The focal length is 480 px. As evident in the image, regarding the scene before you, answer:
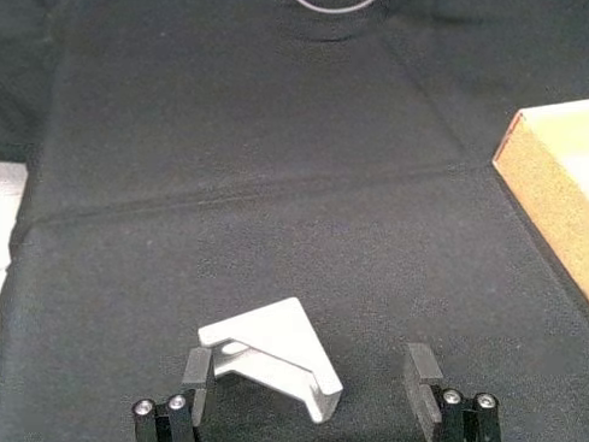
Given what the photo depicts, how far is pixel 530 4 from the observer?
0.41m

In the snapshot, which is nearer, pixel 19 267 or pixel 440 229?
pixel 19 267

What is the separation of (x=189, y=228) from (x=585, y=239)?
0.626 ft

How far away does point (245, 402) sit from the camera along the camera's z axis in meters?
0.19

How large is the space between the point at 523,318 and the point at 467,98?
0.526 ft

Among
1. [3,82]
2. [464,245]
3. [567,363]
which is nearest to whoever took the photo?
[567,363]

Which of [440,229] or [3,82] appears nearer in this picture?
[440,229]

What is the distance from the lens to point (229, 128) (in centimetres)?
28.6

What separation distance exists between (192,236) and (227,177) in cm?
4.3

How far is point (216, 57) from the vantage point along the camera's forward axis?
326 millimetres

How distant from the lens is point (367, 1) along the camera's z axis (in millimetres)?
365

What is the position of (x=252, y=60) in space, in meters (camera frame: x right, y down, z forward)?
(-0.030, -0.113, 0.328)

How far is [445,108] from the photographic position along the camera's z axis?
312mm

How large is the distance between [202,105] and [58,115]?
88 millimetres

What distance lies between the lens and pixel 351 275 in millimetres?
232

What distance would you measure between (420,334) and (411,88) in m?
0.18

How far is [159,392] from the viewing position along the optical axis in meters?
0.19

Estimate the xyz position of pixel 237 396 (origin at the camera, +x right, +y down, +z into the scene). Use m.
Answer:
(-0.023, 0.071, 0.194)

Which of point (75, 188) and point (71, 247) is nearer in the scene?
point (71, 247)

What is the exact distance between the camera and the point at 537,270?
241 mm

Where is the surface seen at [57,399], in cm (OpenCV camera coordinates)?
(-9.5, 7.1, 18.8)

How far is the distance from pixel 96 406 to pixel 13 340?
50 millimetres

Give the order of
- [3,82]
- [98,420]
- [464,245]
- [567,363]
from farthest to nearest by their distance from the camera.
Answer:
[3,82]
[464,245]
[567,363]
[98,420]
